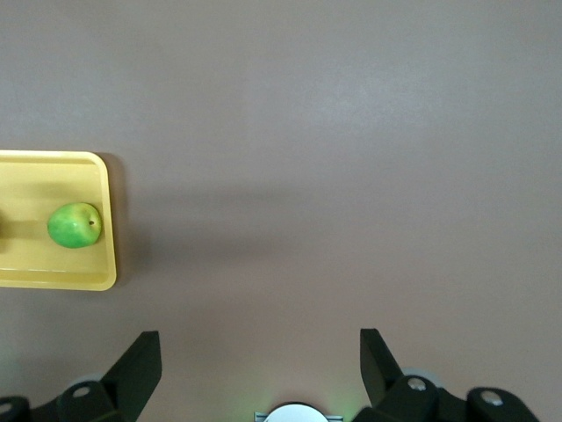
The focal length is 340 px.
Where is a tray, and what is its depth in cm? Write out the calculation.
Pixel: (39, 180)
Edge pixels: (57, 151), (57, 288)
Span in the image = 288 - 151 = 137 px
True span ≈ 26.7 cm
Depth = focal length * true span / span in the image = 340 * 26.7 / 137 = 66.3 cm
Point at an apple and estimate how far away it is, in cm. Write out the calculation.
Pixel: (75, 224)
Edge pixels: (74, 203), (74, 248)
Span in the image = 248 - 203 = 45 px
True span ≈ 7.9 cm
Depth = focal length * true span / span in the image = 340 * 7.9 / 45 = 59.7 cm
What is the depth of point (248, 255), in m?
0.649
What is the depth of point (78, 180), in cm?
63.1
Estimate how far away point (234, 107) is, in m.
0.592
